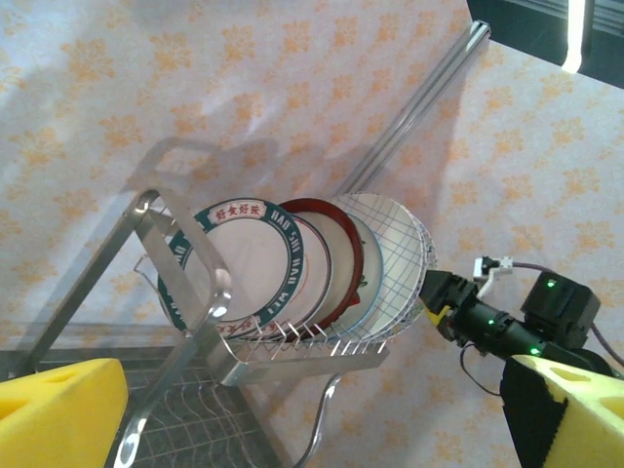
Query: quick check: the plate near (256, 238) to the left of gripper? Write 1 for yes and 0 for no.
Result: 1
Query: to avoid bumping into the rack near (293, 363), should the gripper go left or right?
Result: right
Query: The plate near (256, 238) remains still. In the picture, must the rack near (293, 363) travel down or up to get to it?
Result: up
